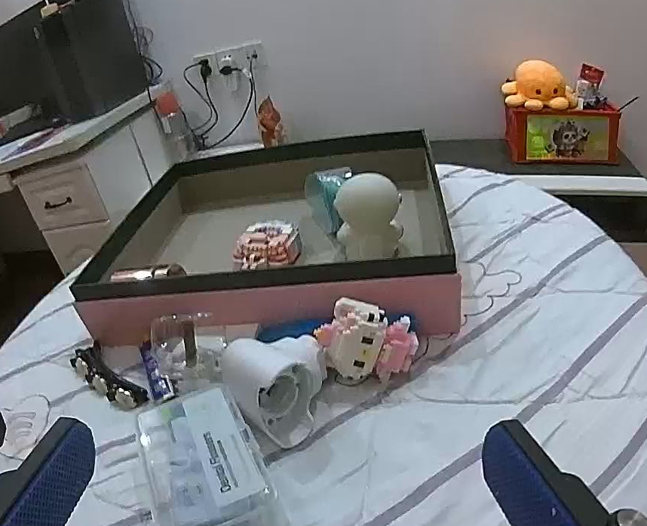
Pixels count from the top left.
real distance the spot at (310, 522) to the spot at (639, 84) (centimetres)	158
estimated depth of the spot at (57, 60) (centimetres)	114
measured depth of the spot at (415, 293) (centimetres)	28
viewer distance to the spot at (179, 152) (centimetres)	150
